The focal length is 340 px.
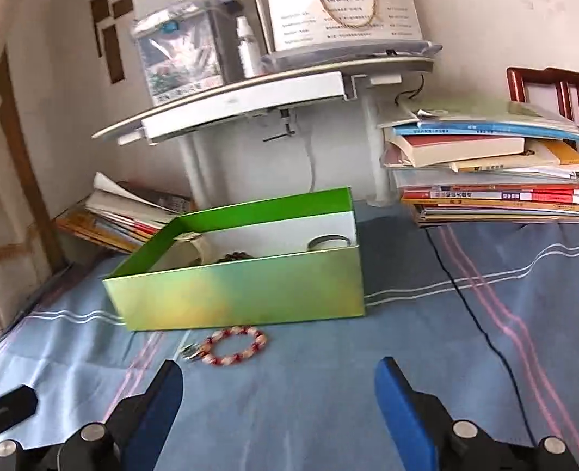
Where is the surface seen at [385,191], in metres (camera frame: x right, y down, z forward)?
(0.178, -0.085, 0.609)

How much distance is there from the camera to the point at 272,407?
0.744 feet

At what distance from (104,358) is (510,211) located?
0.568 metres

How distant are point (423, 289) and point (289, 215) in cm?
23.3

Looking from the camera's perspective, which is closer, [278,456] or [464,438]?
[464,438]

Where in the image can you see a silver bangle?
[330,241]

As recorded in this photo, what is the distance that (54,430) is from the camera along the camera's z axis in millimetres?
217

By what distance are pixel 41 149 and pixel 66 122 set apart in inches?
4.69

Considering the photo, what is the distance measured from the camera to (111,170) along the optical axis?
71.1 centimetres

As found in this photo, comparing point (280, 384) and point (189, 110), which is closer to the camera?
point (280, 384)

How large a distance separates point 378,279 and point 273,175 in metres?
0.395

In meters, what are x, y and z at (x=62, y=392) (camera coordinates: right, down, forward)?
(-0.243, 0.159, 0.266)

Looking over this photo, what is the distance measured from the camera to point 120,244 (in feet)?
1.992

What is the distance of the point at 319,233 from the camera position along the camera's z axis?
48.5 centimetres

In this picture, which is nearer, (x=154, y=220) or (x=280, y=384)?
(x=280, y=384)

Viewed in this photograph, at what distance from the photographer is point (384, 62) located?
13.40 inches

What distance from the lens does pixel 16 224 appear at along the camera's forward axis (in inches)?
17.89

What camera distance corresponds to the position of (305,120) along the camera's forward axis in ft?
2.092
